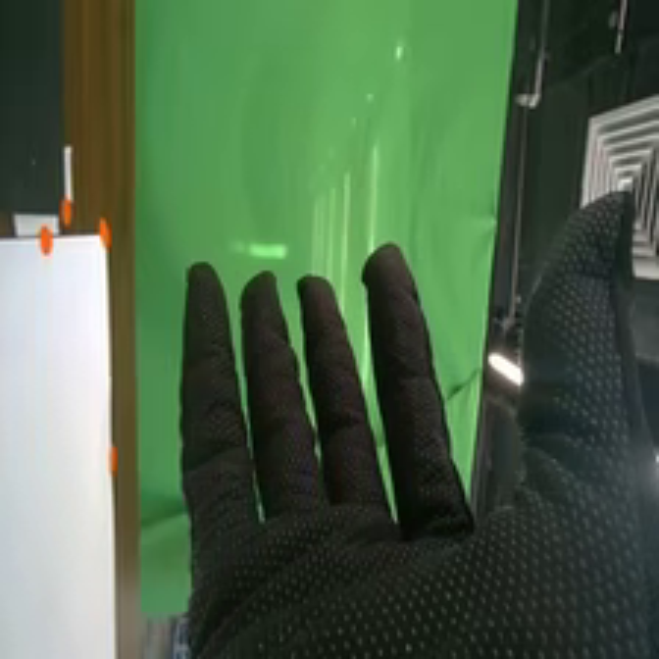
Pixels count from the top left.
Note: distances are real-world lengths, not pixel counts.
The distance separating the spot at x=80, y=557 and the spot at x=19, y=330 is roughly 153 mm.
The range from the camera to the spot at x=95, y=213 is 327 mm.
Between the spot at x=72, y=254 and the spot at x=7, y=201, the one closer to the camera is the spot at x=7, y=201.
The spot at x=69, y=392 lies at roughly 293 mm from the camera.
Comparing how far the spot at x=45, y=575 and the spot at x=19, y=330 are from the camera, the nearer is the spot at x=19, y=330.
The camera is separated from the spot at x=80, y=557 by 320 mm.
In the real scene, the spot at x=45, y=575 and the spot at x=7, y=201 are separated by 173 mm, point to point.
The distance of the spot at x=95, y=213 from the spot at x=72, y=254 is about 44 mm.
